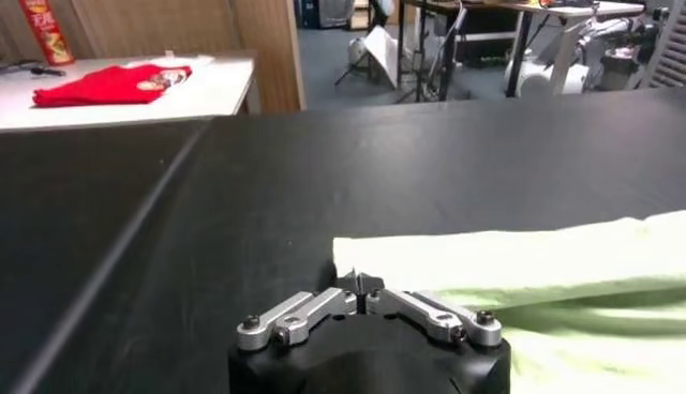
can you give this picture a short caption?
robot gripper beside a pale green cloth
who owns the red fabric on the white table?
the photo can't tell me who owns it.
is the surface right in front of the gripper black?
yes, it's a black surface.
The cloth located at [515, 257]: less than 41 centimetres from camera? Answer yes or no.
Yes
